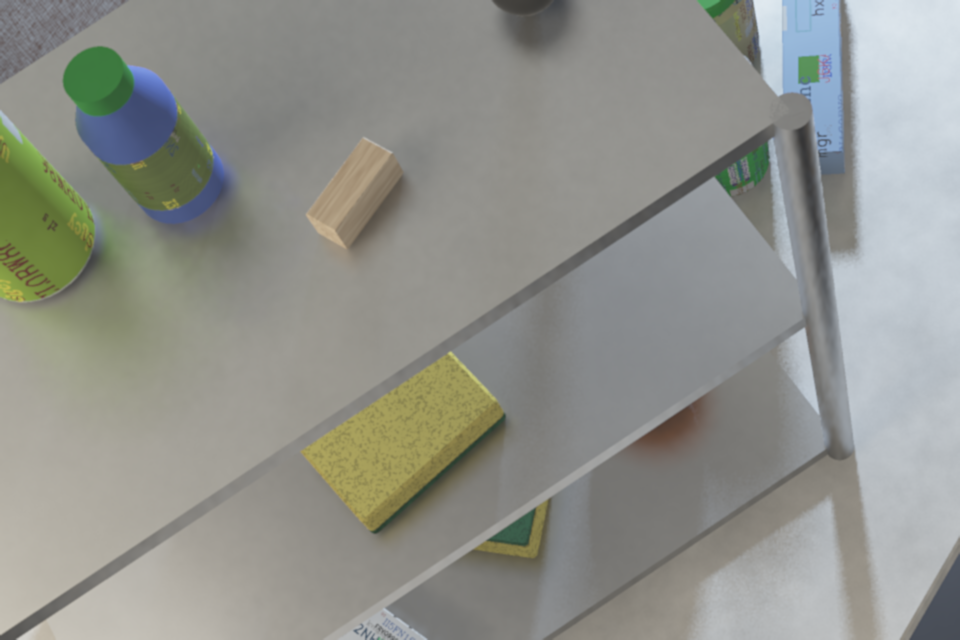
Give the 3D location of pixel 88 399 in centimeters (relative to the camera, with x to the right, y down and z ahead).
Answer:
(-19.3, 3.9, 89.6)

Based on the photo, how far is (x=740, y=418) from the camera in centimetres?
131.7

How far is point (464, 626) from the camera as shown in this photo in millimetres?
1302

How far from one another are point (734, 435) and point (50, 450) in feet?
1.897

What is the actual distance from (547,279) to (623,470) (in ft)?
1.550

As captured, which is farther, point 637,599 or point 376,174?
point 637,599

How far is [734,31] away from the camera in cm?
137.9

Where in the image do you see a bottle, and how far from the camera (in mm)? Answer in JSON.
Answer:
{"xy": [142, 136], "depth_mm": 855}

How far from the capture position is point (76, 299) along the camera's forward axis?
921 mm

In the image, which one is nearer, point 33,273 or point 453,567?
point 33,273

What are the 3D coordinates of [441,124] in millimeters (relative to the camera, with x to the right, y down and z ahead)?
(-19, -98, 913)

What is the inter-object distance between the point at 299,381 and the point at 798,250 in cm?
29.4

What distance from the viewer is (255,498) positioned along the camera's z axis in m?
1.117

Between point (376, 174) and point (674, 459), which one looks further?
point (674, 459)

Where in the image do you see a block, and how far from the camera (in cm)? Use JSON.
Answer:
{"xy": [355, 193], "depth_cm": 88.4}

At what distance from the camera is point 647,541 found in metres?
1.296

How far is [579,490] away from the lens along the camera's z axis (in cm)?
132.3

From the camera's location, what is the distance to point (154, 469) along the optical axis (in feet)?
2.864

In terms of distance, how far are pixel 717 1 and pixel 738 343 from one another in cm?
36.1
